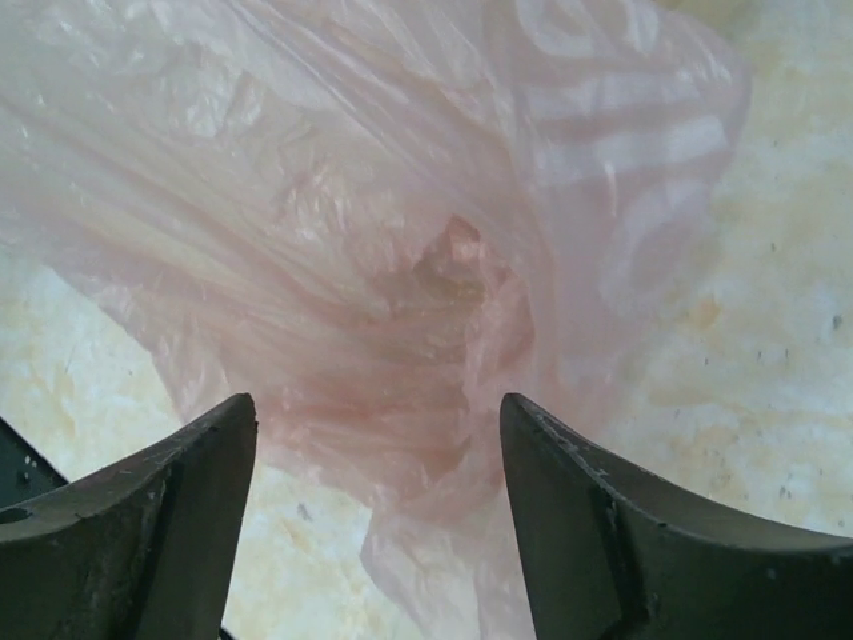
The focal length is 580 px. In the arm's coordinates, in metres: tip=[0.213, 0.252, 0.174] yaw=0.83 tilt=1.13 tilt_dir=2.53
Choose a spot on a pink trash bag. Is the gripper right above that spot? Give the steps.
Pink trash bag: at (365, 194)
Going straight down, the gripper lands at: (460, 436)
Offset right in the image ~ -0.045 m
Offset up in the image ~ 0.129 m
Image right, in the arm's axes = (cos(yaw), sin(yaw)) = (cos(0.83), sin(0.83)) = (0.675, 0.738)
Image up, in the arm's axes = (-sin(yaw), cos(yaw)) = (-0.738, 0.675)
Move = offset right * image right + offset up * image up = -0.045 * (0.675, 0.738) + 0.129 * (-0.738, 0.675) = (-0.126, 0.054) m
Target = tip + move = (0.213, 0.252) + (-0.126, 0.054) = (0.087, 0.306) m
Length of the move = sqrt((-0.126)**2 + 0.054**2) = 0.137 m
Lined up (within 0.02 m)? 0.137 >= 0.02, so no
